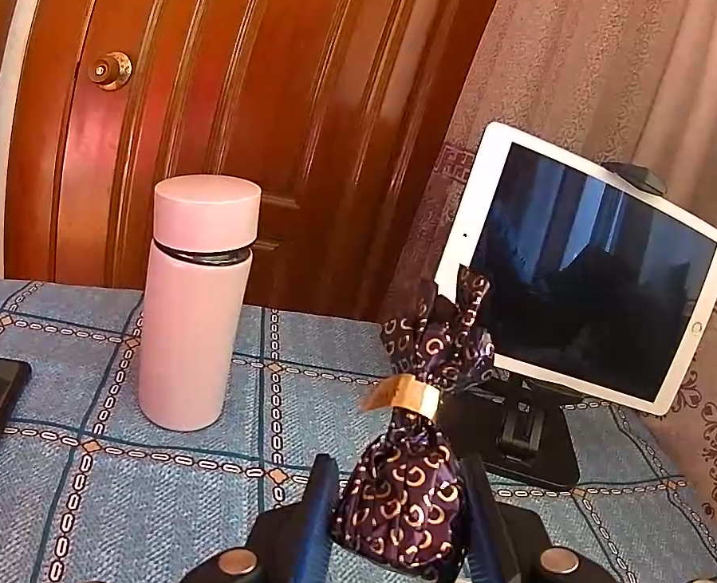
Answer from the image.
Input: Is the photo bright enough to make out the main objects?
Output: Yes, the scene is lit well enough to see the main objects clearly.
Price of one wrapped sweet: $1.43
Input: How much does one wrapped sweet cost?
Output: One wrapped sweet costs $1.43.
Input: How far into the scene is the pink flask at (195, 302), counting from the camera (millimeters)?
Output: I'd say 274 millimeters.
Input: what is the distance from camera to the tablet at (592, 277) minus the distance to the dark purple candy pouch at (404, 501)
Answer in millimeters.
Output: About 235 millimeters.
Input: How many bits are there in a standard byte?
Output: Eight bits
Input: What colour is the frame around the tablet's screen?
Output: White
Input: Looking from the camera, how much further away is the surface at (309, 123) than the desk at (82, 501) (millimeters)?
Output: The surface at (309, 123) sits 605 millimeters further back.
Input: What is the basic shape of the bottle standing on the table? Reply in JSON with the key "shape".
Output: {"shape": "cylinder"}
